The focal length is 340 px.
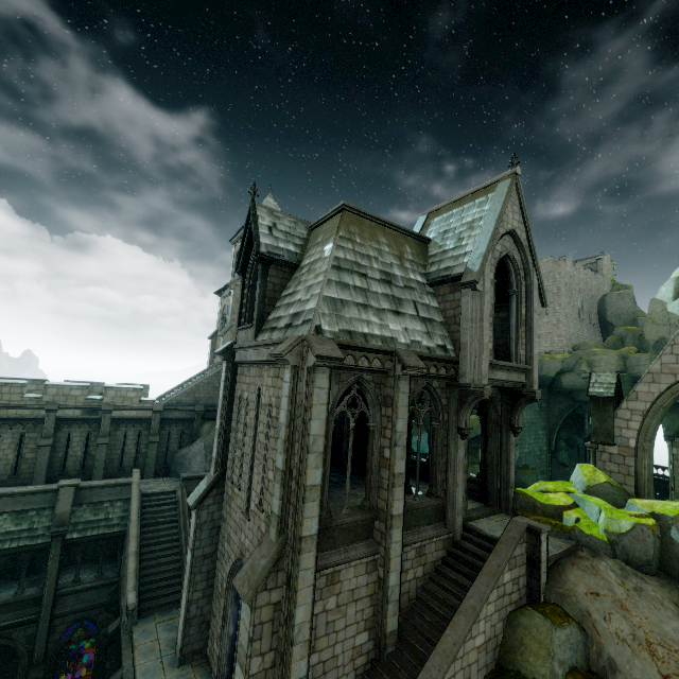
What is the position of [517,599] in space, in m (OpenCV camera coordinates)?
(5.69, 8.34, 10.88)

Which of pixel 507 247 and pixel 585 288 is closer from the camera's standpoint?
pixel 507 247

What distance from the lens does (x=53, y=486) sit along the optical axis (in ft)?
60.3

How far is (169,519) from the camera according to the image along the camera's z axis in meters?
20.0

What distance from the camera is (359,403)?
11328 millimetres

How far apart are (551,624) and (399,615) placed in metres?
4.43

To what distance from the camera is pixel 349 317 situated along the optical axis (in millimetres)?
11148

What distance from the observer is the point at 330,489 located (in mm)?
15922

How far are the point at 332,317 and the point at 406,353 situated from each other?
2.85 meters

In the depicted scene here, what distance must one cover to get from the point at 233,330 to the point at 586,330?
4333 centimetres

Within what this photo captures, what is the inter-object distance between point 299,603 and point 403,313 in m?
9.50

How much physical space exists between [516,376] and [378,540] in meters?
8.64

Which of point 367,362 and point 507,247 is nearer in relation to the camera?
point 367,362

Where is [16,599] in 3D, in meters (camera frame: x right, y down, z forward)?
(-15.52, 12.51, 16.31)

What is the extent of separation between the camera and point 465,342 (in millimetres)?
13078

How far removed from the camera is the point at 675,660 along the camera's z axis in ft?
30.6

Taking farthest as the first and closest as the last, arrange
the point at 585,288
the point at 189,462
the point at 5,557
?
the point at 585,288 > the point at 189,462 > the point at 5,557

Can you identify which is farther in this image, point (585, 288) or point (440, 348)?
point (585, 288)

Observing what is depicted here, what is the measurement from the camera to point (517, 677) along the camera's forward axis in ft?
31.1

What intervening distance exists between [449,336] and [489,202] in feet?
21.0

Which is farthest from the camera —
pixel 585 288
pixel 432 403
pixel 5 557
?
pixel 585 288

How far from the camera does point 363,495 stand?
50.4 feet

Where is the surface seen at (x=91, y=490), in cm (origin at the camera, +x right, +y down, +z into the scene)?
(-1402, 856, 1922)
